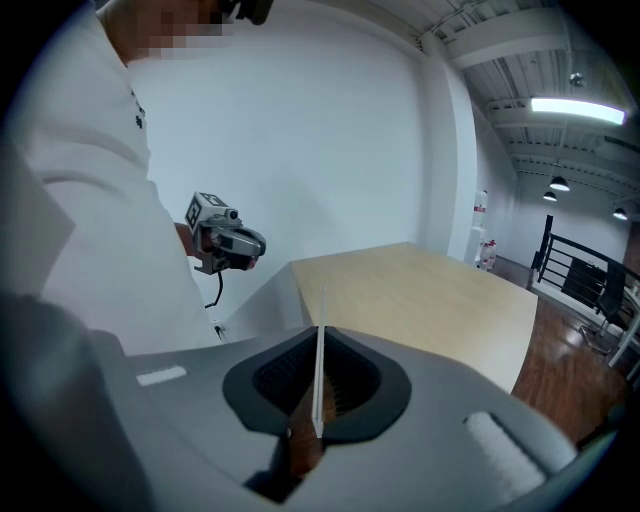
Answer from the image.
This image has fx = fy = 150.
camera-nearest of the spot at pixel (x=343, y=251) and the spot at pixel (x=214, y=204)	the spot at pixel (x=214, y=204)
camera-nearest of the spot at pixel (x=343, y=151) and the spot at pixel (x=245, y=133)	the spot at pixel (x=245, y=133)
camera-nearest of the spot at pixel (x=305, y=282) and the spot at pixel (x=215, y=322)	the spot at pixel (x=305, y=282)
